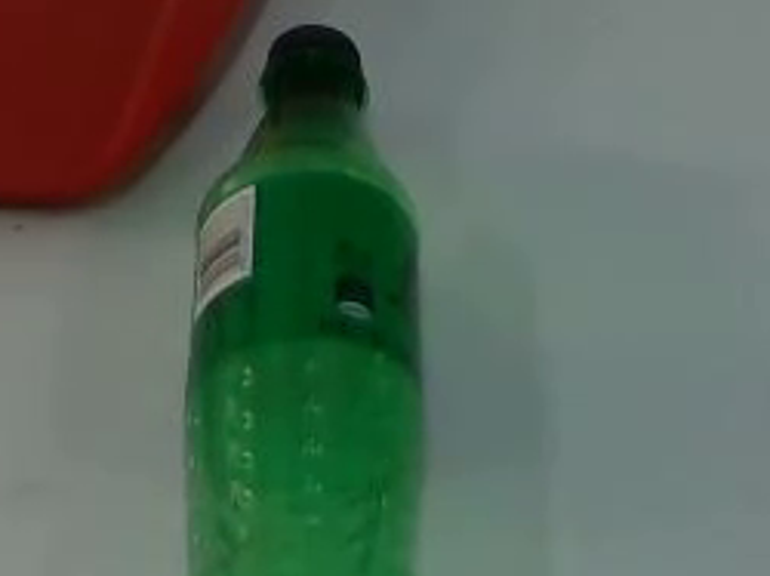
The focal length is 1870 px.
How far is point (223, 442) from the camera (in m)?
0.45
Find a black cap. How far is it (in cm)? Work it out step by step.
Location: (312, 60)
Opposite edges: (266, 66), (361, 66)
Apparent size = 361 - 266 = 95 px
Real size: about 2.8 cm
Distance from the camera = focal length * real size / apparent size = 1870 * 2.8 / 95 = 55.1 cm
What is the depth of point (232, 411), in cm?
44.6
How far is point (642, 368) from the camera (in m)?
0.53
